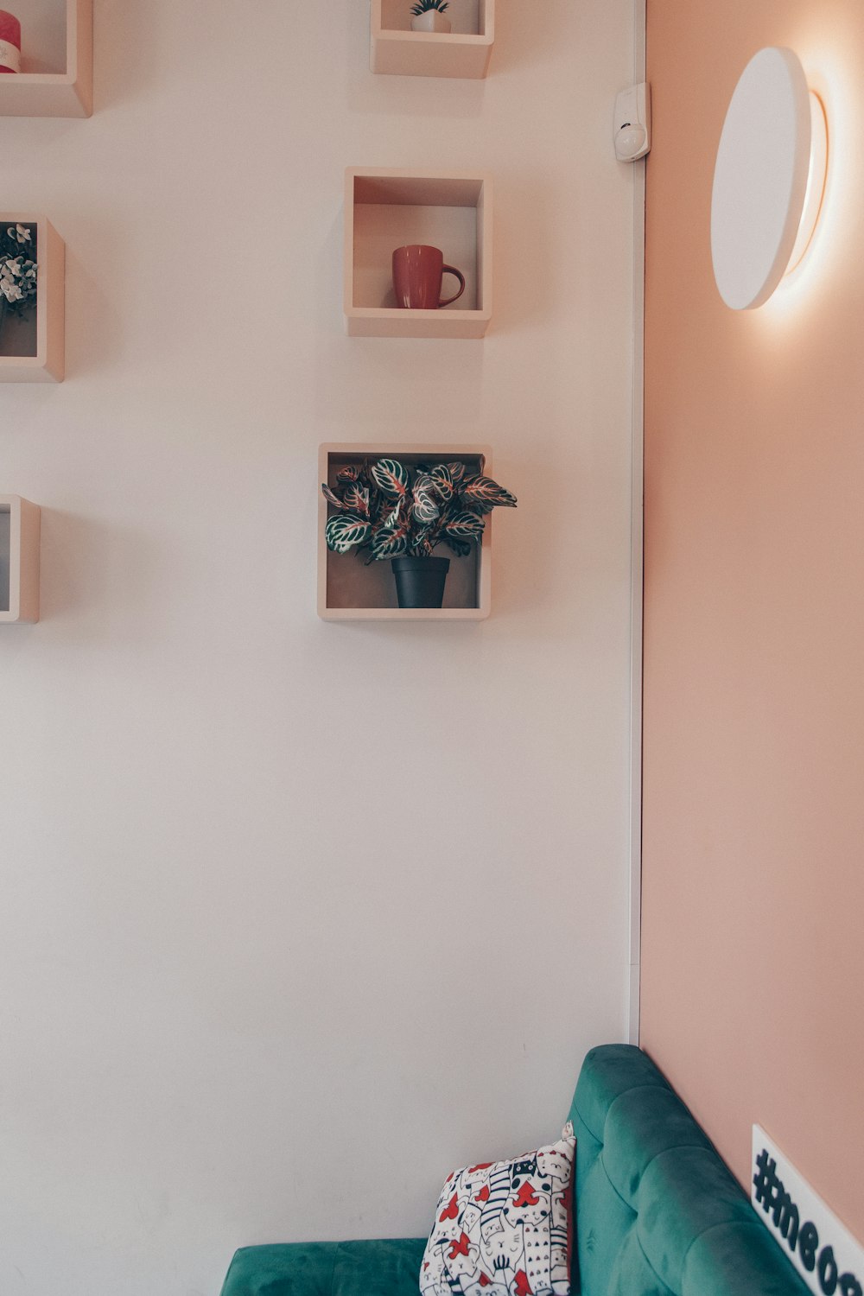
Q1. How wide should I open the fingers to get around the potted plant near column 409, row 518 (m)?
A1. 0.285 m

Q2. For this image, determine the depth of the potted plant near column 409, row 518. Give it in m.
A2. 1.955 m

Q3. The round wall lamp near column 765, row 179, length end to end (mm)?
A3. 322 mm

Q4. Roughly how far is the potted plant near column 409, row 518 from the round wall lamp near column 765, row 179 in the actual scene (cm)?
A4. 70.4 cm

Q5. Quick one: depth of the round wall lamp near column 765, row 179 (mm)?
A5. 1560 mm

